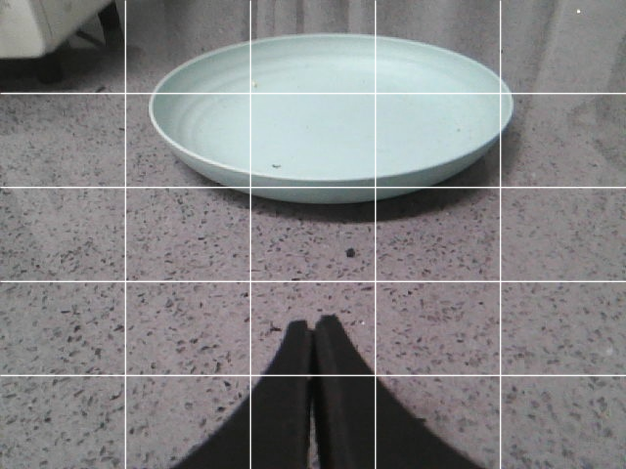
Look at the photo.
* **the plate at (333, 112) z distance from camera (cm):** 30.4
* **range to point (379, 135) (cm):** 28.0
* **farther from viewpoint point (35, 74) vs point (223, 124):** point (35, 74)
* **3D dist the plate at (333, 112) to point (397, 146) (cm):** 5.6
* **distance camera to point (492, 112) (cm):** 26.9
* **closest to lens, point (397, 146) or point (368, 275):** point (368, 275)
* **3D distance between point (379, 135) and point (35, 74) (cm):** 27.4
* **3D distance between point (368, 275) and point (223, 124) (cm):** 15.1
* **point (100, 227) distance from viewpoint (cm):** 22.1
